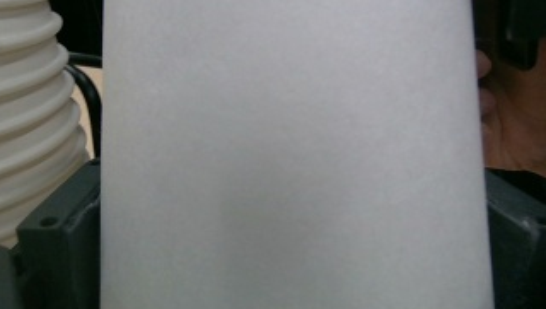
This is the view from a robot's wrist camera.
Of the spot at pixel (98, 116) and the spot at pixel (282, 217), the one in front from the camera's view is the spot at pixel (282, 217).
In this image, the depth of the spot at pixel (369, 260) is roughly 4.7 centimetres.
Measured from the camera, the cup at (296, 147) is 4.8 centimetres away.
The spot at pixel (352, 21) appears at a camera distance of 4.9 centimetres.
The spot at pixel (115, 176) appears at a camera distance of 5.7 centimetres.
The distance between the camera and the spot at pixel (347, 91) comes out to 4.9 centimetres.
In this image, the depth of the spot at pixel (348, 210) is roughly 4.7 centimetres.
